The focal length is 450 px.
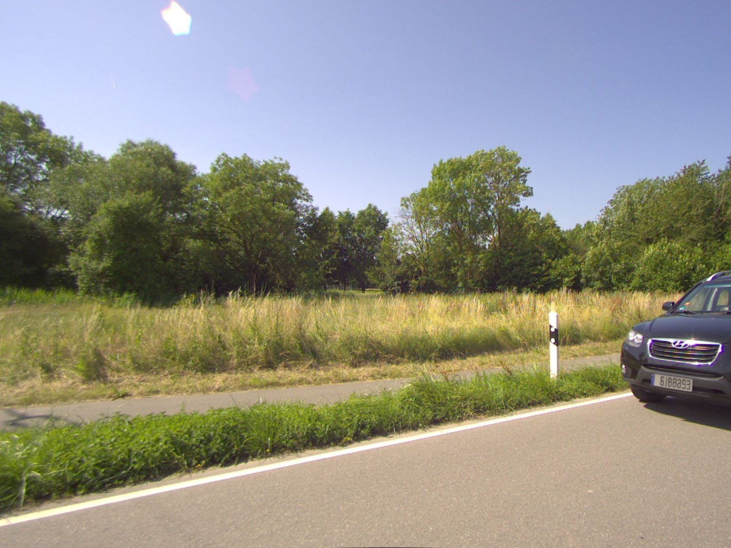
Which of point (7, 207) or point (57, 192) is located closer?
point (7, 207)

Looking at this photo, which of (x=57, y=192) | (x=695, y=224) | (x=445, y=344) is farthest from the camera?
(x=695, y=224)

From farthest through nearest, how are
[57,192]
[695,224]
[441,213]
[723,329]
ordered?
[441,213] → [695,224] → [57,192] → [723,329]

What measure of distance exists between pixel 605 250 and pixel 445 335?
3910 centimetres

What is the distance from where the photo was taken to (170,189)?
38.4 metres

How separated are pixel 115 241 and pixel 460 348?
27430 mm

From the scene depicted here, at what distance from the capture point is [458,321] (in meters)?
11.4

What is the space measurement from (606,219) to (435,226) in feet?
94.2

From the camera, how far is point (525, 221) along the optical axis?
46061mm

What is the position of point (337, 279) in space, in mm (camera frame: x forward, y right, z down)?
(80299, -4840, 898)

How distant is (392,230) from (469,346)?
35726 mm

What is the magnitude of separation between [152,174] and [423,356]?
33581mm

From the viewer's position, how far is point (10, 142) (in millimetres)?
37446

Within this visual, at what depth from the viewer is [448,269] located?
51317 mm

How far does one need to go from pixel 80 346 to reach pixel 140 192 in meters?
26.4

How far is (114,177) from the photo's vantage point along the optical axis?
3480 cm

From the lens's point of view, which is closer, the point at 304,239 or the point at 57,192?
the point at 57,192

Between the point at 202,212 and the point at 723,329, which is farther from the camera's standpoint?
the point at 202,212

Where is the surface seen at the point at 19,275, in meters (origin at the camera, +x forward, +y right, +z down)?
(33.43, -24.46, 0.12)

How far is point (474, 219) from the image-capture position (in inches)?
1834

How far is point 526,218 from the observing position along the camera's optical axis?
150 ft

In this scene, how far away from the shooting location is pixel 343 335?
32.8ft

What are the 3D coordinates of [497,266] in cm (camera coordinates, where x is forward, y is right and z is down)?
(4760, 1428, -82)
